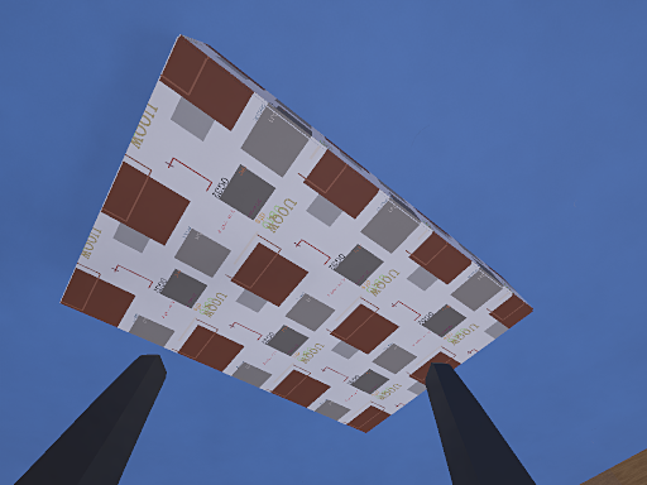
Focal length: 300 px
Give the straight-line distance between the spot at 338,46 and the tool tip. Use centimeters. Approx. 13.5 centimeters
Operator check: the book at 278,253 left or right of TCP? Left
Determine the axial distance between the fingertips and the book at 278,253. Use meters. Approx. 0.052 meters
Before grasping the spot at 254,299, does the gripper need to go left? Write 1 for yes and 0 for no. 1
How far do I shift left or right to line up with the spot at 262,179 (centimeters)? Left 1.7 centimeters
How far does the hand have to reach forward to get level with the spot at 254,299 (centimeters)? Approx. 4.9 centimeters
